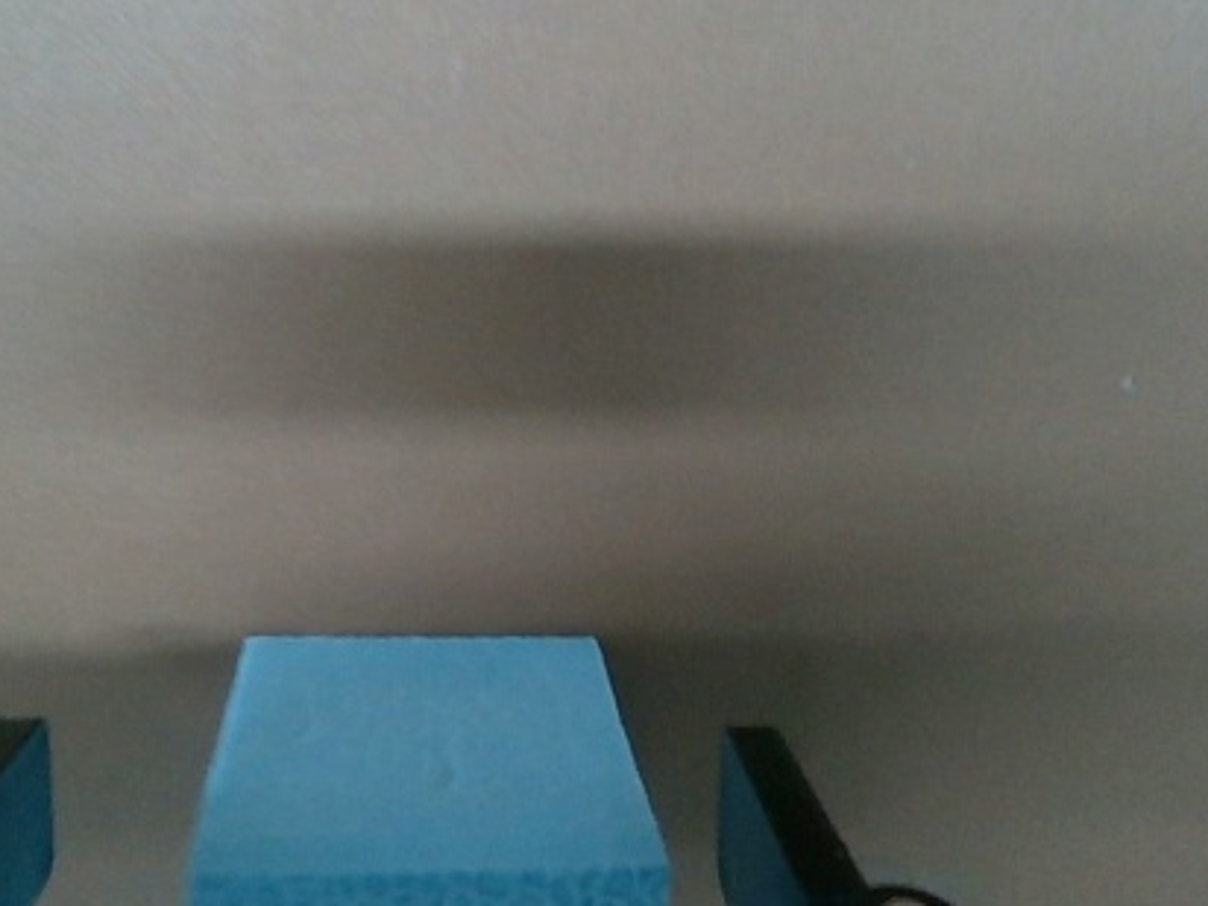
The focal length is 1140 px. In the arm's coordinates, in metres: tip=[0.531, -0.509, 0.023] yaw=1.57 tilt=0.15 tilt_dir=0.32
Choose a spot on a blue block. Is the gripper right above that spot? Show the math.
Blue block: pixel (420, 810)
Where the gripper would land: (389, 747)
Error right in the picture: about 0.004 m
Error up in the picture: about 0.005 m (measured parallel to the ground, though from here the point appears below the landing spot)
Picture right, in the arm's axes = (cos(yaw), sin(yaw)) = (cos(1.57), sin(1.57)) = (0.001, 1.000)
Picture up, in the arm's axes = (-sin(yaw), cos(yaw)) = (-1.000, 0.001)
Move = error right * picture right + error up * picture up = 0.004 * (0.001, 1.000) + 0.005 * (-1.000, 0.001) = (-0.005, 0.004) m
New position = tip + move = (0.531, -0.509) + (-0.005, 0.004) = (0.526, -0.505) m
Distance to move = sqrt((-0.005)^2 + 0.004^2) = 0.006 m
Lined up (within 0.02 m)? 0.006 < 0.02, so yes
